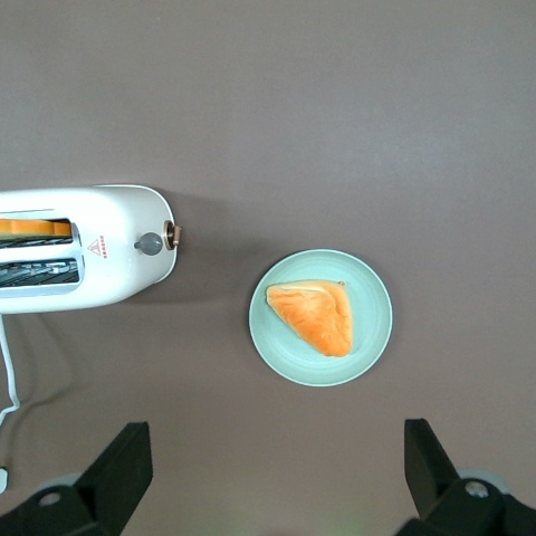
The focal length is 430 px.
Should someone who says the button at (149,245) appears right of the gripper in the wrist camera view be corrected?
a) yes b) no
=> a
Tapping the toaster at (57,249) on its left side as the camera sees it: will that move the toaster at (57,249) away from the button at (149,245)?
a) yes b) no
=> b
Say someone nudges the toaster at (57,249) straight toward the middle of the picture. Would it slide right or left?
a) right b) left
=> a
